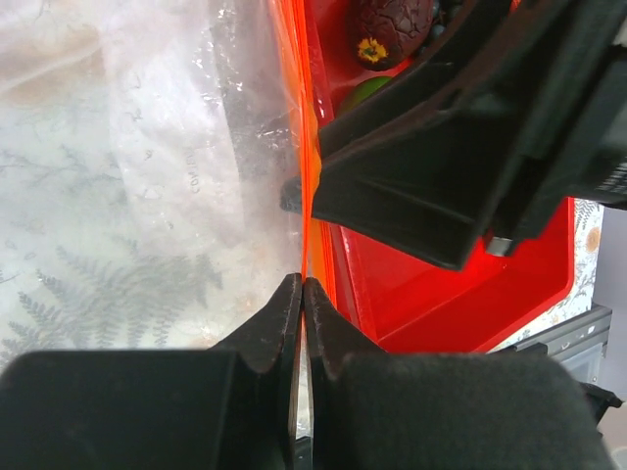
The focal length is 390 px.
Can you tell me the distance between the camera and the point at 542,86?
106 mm

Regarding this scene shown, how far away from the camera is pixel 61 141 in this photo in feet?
0.797

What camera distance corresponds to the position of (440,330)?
1.323 ft

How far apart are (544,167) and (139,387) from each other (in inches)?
5.35

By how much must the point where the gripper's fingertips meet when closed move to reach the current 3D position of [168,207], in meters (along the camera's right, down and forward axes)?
(-0.099, -0.041, 0.133)

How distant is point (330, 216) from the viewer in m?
0.164

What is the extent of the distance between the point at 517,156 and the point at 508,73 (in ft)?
0.081

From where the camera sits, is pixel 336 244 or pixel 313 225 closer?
pixel 313 225

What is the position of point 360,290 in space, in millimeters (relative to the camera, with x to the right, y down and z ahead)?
(40, 38, 284)

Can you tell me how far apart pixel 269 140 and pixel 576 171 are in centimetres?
22.9

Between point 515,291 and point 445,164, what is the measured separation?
0.370 m

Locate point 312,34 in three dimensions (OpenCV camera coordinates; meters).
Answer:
(0.004, -0.123, 0.231)

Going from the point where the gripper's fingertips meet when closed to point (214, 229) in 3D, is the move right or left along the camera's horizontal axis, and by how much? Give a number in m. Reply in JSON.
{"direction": "left", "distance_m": 0.071}

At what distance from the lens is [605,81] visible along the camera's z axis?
0.336 feet

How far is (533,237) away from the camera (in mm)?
143

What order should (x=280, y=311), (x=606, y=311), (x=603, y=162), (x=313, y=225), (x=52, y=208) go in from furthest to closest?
(x=606, y=311)
(x=52, y=208)
(x=313, y=225)
(x=603, y=162)
(x=280, y=311)

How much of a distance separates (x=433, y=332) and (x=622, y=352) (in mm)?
500

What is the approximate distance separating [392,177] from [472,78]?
1.74 inches

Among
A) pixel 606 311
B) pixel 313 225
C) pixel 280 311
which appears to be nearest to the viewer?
pixel 280 311

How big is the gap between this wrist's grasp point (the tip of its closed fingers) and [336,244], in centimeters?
13.0

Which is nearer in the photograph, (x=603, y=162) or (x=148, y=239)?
(x=603, y=162)

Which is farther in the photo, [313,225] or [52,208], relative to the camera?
[52,208]

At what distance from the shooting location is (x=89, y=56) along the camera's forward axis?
242 millimetres

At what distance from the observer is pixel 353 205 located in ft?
0.520

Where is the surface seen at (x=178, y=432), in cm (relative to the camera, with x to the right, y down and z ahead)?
(-1.0, 1.5, 2.9)

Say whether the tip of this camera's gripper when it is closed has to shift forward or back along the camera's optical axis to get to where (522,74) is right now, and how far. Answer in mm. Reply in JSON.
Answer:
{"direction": "back", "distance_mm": 39}

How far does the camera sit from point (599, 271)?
2.162 feet
